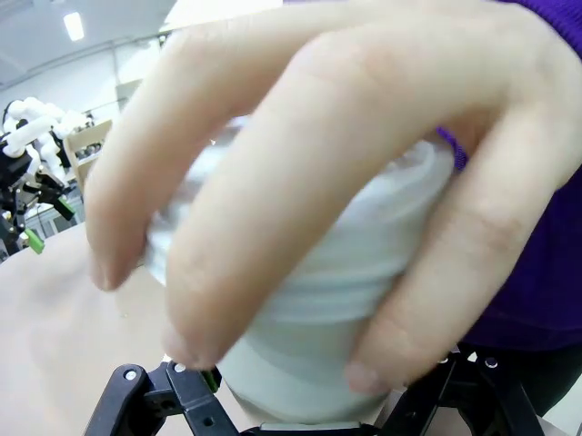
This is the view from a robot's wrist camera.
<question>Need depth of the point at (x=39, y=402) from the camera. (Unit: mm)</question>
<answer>229 mm</answer>
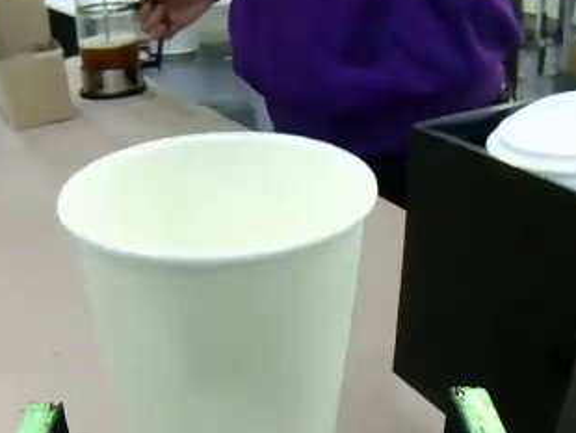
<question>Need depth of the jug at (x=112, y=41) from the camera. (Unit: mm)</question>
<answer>898 mm</answer>
